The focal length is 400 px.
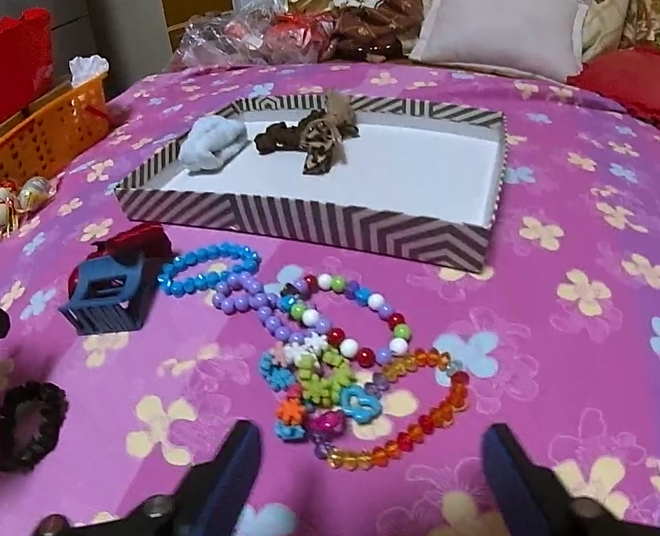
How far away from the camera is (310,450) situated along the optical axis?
16.6cm

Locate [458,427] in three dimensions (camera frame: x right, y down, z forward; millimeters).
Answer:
(59, 73, 164)

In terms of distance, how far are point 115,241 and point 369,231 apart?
0.17 metres

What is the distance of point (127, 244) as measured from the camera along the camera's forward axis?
241 millimetres

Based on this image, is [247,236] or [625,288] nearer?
[625,288]

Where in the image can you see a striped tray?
[322, 221]

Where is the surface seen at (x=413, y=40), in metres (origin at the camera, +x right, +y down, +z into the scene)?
(0.190, -0.580, 0.850)

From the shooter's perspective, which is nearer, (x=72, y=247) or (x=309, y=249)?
(x=309, y=249)

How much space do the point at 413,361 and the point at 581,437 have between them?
0.10 metres

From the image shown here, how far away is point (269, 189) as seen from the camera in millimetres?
347

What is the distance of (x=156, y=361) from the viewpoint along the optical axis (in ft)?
0.71

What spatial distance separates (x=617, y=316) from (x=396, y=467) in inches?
6.72

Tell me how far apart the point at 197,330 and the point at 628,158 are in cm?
49.8

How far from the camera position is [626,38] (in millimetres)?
659

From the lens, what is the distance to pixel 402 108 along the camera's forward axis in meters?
0.41

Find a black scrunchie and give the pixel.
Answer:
(30, 426)

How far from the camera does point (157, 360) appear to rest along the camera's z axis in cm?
21.7

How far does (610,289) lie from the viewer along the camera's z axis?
21.6cm

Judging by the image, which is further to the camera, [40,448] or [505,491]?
[40,448]
